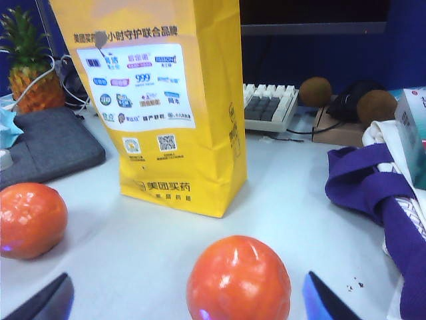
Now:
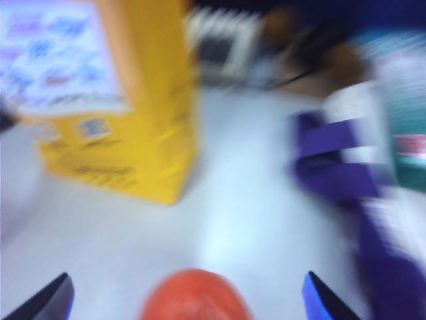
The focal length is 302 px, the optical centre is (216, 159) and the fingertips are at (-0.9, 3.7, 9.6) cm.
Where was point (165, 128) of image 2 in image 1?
[219, 140]
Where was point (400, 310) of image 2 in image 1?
out of view
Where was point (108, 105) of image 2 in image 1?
[178, 123]
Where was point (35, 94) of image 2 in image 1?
[129, 114]
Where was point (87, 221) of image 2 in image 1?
[149, 228]
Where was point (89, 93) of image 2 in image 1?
[167, 112]
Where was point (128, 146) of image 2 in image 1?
[189, 160]
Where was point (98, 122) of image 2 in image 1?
[169, 139]
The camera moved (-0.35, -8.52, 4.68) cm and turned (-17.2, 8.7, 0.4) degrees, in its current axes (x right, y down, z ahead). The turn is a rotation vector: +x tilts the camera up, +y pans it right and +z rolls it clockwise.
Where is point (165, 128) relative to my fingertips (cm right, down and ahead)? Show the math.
Match in image 1: (219, 140)
Lens distortion: small
Corrected for the turn = (219, 140) rotated by (17.2, -8.7, -0.4) degrees = (171, 44)
Disparity in y = 44 − 128 = -84 px
Pixels from centre = 44 − 159 = -115 px
Depth = (focal length × move down − pixels from centre × move ahead) ÷ disparity = (302 × (-8.52) − (-115) × 4.68) ÷ (-84) = (-2573.04 − (-538.2)) ÷ (-84) = -2034.84 ÷ (-84) = 24.2 cm
Right of the camera = (x − centre x) × depth ÷ focal length = (165 − 216) × 24.2 ÷ 302 = -4.1 cm
Down from the camera = (y − centre y) × depth ÷ focal length = (128 − 159) × 24.2 ÷ 302 = -2.5 cm
Offset = (right, down, depth) − fingertips = (-4.1, -2.5, 24.2) − (-0.9, 3.7, 9.6) = (-3.2, -6.2, 14.6) cm
Between the fingers? no
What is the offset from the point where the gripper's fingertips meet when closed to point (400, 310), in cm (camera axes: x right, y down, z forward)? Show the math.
Match in image 1: out of view, so can't triangulate
Estimated depth ≈ 20.7 cm
Right of the camera = (x − centre x) × depth ÷ focal length = (400 − 216) × 20.7 ÷ 302 = 12.6 cm
Down from the camera = (y − centre y) × depth ÷ focal length = (310 − 159) × 20.7 ÷ 302 = 10.3 cm
Offset = (right, down, depth) − fingertips = (12.6, 10.3, 20.7) − (-0.9, 3.7, 9.6) = (13.5, 6.6, 11.1) cm
Between the fingers? no
